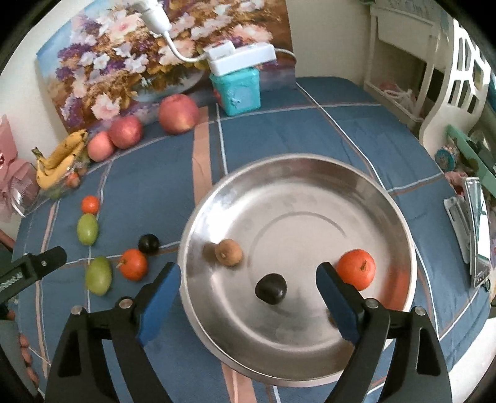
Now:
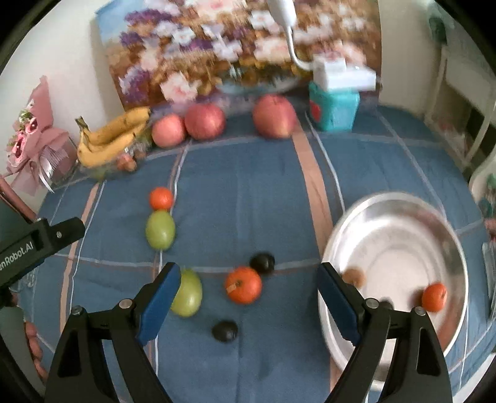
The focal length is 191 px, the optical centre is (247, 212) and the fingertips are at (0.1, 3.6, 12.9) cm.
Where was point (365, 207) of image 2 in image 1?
[238, 174]
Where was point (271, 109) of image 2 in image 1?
[170, 107]
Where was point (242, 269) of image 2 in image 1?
[128, 250]
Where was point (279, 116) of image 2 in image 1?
[176, 112]
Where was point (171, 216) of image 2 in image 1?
[97, 217]
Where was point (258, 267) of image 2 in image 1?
[142, 248]
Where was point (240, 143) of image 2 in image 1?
[150, 144]
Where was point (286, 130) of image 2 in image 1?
[185, 123]
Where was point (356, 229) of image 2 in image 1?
[234, 201]
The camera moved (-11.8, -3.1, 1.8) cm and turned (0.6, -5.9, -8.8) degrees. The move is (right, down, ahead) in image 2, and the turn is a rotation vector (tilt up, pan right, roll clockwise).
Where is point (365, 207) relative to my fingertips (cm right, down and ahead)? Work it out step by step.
Same point in image 1: (238, 174)
Lens distortion: too large to triangulate
Depth ≈ 19.1 cm
Right of the camera ≈ 13.8 cm
Down from the camera ≈ -0.6 cm
Offset = (right, down, depth) − fingertips = (13.8, -0.6, 19.1) − (0.1, 3.6, 12.9) = (13.7, -4.2, 6.2) cm
Between the fingers? no
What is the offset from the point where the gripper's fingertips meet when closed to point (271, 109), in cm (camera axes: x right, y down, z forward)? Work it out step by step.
Same point in image 1: (170, 107)
Lens distortion: too large to triangulate
Depth ≈ 27.4 cm
Right of the camera ≈ 3.9 cm
Down from the camera ≈ -16.7 cm
Offset = (right, down, depth) − fingertips = (3.9, -16.7, 27.4) − (0.1, 3.6, 12.9) = (3.8, -20.3, 14.5) cm
Between the fingers? no
